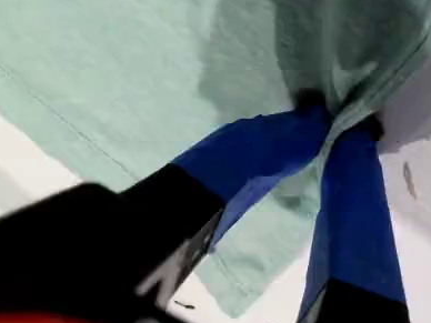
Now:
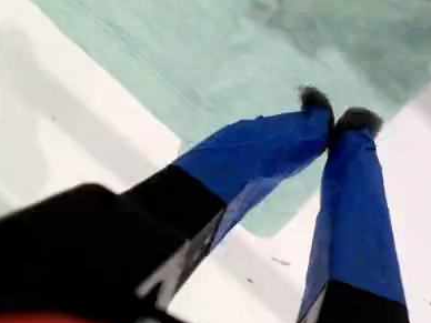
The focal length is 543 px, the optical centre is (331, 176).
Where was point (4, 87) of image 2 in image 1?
out of view
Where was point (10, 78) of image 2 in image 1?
out of view
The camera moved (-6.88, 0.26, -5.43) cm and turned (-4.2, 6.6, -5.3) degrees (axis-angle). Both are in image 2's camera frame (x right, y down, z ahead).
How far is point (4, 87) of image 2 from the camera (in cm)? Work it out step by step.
Match in image 1: out of view, so can't triangulate
Depth ≈ 33.8 cm
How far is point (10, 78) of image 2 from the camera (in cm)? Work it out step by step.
Match in image 1: out of view, so can't triangulate
Depth ≈ 32.9 cm
